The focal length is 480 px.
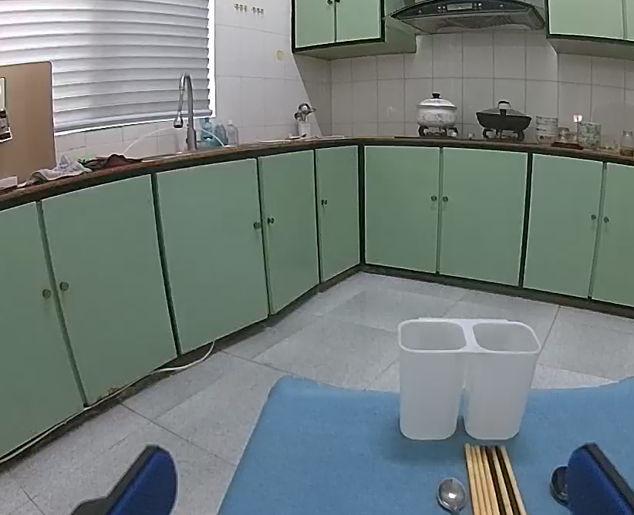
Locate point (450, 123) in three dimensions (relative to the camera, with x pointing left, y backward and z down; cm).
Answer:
(-70.2, -244.3, -74.4)

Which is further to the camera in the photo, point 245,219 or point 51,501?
point 245,219

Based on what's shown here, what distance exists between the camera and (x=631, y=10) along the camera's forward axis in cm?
160.7

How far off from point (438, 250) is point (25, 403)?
79.60 inches

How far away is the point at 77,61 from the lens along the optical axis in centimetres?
167.4

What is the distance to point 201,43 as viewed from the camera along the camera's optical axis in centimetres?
218.9

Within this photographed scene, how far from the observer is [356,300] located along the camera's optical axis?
90.74 inches

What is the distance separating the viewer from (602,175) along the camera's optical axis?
5.995ft

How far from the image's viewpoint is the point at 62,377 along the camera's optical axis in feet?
4.166

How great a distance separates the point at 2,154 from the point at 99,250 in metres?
0.461

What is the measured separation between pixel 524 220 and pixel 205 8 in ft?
6.296

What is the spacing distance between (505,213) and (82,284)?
1847mm

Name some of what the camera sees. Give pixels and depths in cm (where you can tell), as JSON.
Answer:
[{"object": "black spoon", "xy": [560, 487]}, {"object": "holder", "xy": [467, 378], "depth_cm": 45.1}]

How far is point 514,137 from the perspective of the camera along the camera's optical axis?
2.289 meters

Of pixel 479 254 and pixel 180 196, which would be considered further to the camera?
pixel 479 254

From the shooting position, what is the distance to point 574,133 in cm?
202.8

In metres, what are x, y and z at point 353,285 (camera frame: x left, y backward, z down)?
(-0.194, -2.512, 0.149)

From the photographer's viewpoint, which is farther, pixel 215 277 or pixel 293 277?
pixel 293 277
